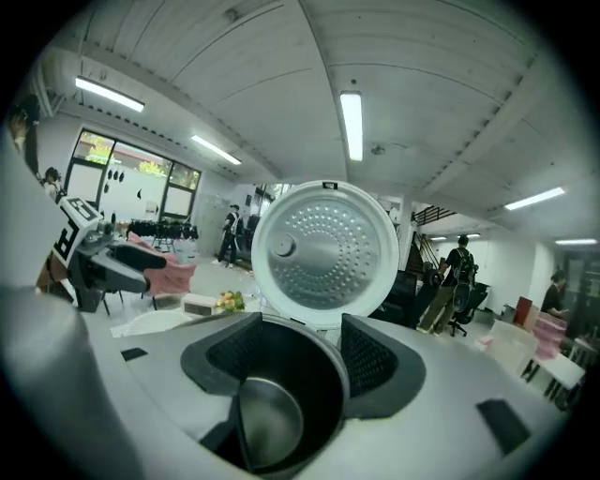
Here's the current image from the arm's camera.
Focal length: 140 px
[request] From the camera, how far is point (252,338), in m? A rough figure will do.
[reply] 0.08 m
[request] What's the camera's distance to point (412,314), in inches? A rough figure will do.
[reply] 44 in
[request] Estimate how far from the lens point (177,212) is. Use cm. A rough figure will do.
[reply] 323 cm
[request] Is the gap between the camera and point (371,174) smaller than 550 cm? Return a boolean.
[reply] true
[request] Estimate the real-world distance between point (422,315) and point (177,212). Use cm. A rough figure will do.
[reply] 542 cm
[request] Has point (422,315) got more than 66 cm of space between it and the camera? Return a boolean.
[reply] true
